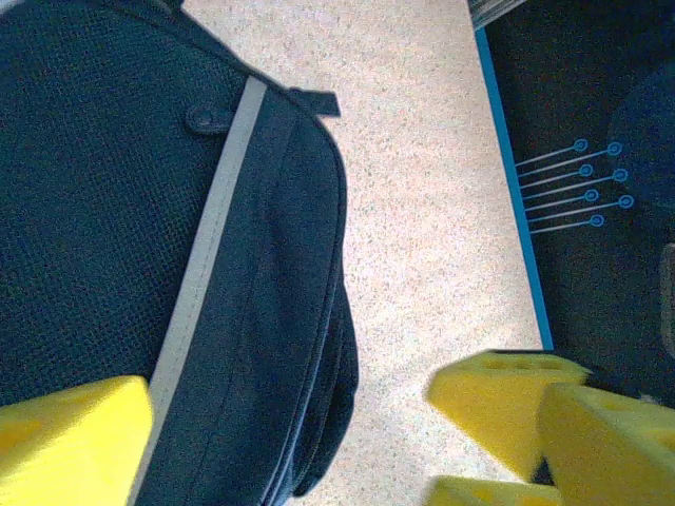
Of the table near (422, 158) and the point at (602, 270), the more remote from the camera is the point at (602, 270).
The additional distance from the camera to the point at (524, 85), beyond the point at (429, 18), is 8.5 cm.
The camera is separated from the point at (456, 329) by 47.7 cm.
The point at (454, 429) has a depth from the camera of 44.8 cm.
